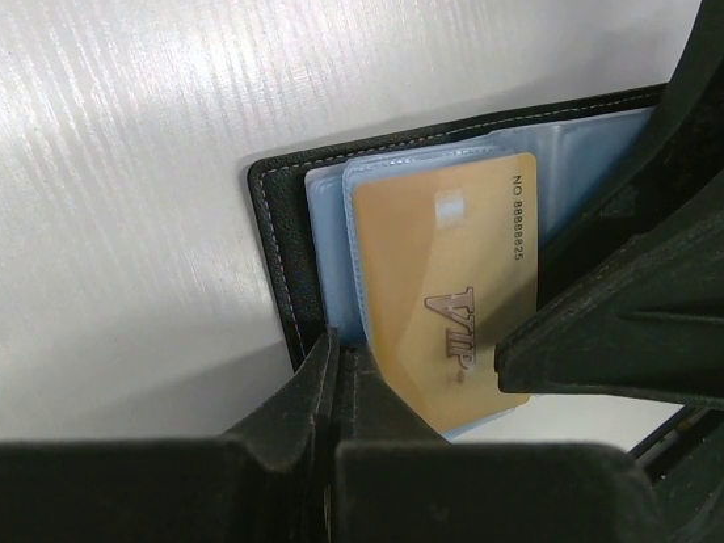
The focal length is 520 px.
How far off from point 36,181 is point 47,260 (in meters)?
0.017

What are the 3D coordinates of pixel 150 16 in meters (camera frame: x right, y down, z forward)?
(-0.048, -0.058, 0.118)

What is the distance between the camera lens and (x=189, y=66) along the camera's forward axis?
123mm

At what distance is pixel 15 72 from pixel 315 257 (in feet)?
0.254

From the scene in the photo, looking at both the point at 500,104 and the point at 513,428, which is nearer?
the point at 500,104

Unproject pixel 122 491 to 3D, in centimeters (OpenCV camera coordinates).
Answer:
(-1.5, 1.4, 3.1)

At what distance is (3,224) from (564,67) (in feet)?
0.571

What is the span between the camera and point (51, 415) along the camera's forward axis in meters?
0.121

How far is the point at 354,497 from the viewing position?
3.1cm

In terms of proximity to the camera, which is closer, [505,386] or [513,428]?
[505,386]

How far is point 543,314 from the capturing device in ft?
0.441

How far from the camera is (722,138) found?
141 mm

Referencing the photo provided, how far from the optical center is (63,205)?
0.115 metres

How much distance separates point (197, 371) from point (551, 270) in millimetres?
106

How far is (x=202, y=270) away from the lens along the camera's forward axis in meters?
0.132

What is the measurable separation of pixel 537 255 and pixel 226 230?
0.088 metres

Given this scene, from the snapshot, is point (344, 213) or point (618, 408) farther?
point (618, 408)

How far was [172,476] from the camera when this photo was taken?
0.105 feet

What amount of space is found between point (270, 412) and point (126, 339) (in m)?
0.055

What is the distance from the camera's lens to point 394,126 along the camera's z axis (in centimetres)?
15.1

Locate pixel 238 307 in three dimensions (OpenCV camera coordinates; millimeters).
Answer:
(-33, 10, 138)

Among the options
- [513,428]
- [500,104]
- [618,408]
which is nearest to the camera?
[500,104]

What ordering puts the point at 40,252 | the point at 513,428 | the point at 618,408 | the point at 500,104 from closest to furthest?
the point at 40,252 → the point at 500,104 → the point at 513,428 → the point at 618,408
